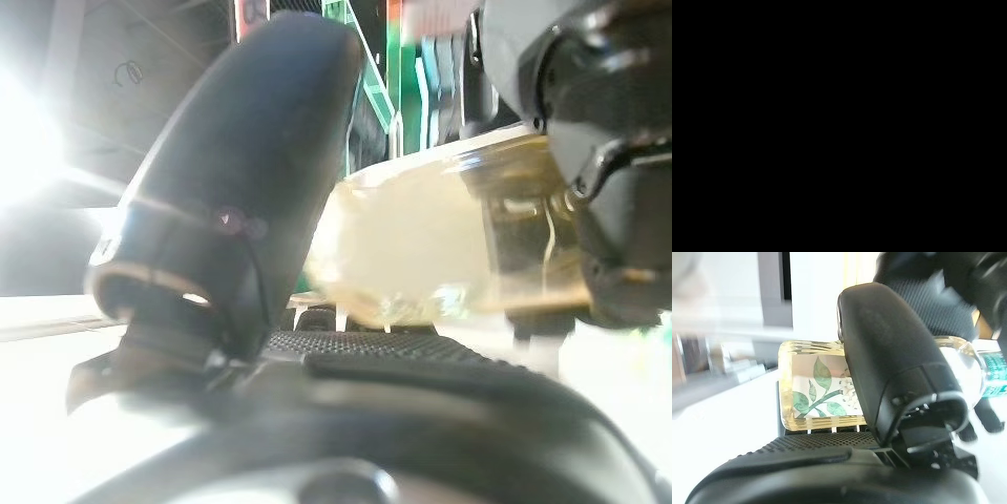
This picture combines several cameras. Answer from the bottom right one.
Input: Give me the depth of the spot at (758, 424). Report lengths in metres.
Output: around 0.445 metres
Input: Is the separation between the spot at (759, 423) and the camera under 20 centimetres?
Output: nope
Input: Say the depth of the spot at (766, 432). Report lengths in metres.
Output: around 0.453 metres
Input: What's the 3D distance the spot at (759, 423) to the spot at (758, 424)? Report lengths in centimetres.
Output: around 0.6 centimetres
